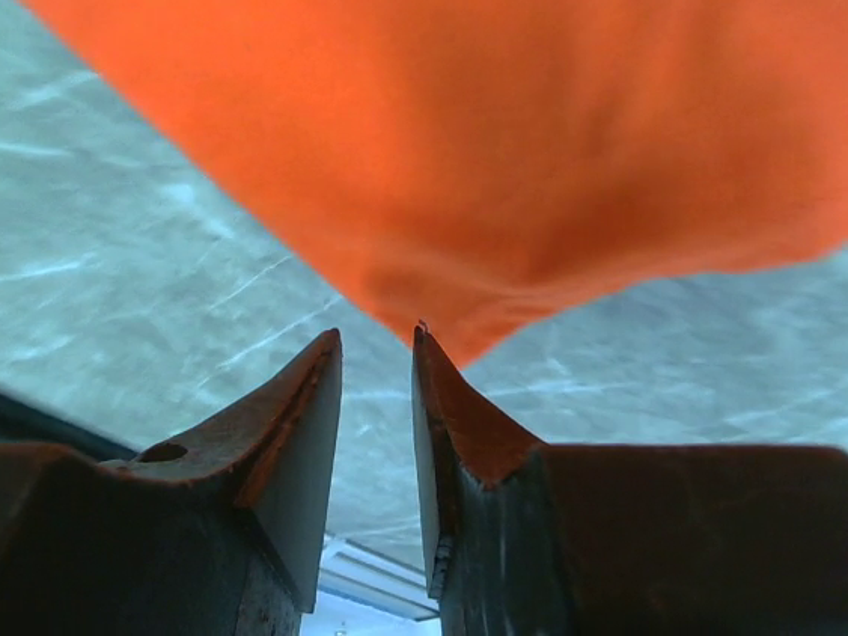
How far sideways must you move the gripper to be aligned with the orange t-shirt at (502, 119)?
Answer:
right by 1.2 inches
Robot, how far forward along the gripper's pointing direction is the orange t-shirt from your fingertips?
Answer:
about 1.3 inches
